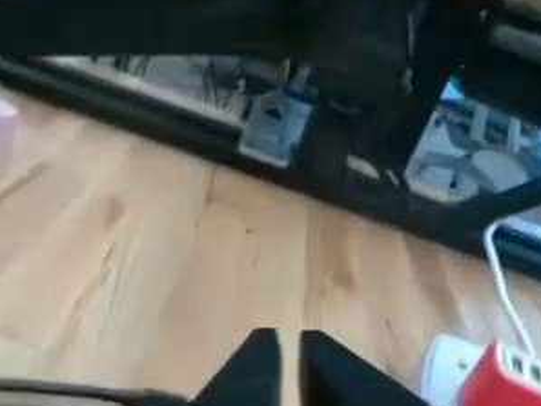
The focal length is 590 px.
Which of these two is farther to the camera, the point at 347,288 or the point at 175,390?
the point at 347,288

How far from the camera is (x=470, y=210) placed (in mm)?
579

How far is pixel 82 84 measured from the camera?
586 millimetres

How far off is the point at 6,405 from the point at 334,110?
1.298 feet

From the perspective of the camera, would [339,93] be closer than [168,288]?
No

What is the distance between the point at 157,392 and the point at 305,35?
0.197m

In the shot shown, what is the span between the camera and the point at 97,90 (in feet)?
1.937

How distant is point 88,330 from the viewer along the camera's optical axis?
30.2 cm

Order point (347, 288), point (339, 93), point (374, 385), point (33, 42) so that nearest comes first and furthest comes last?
point (374, 385) → point (33, 42) → point (347, 288) → point (339, 93)

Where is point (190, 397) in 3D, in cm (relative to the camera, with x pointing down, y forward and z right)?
(9.7, 28.5, -4.0)

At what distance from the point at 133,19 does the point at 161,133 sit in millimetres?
432

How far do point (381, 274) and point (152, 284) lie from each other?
206 millimetres

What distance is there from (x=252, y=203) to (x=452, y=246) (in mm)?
210

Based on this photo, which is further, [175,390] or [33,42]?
[175,390]

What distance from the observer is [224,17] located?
0.144 meters

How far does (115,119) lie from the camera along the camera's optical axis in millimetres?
561

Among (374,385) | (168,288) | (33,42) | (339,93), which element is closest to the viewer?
(374,385)

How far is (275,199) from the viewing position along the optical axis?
54.3cm

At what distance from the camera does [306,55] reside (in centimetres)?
15.5

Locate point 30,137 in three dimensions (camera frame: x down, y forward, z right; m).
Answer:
(-0.054, 0.479, -0.198)

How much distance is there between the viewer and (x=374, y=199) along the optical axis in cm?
57.8

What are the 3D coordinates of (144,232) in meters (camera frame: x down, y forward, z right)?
(0.021, 0.410, -0.089)

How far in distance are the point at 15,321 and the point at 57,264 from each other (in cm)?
5.9
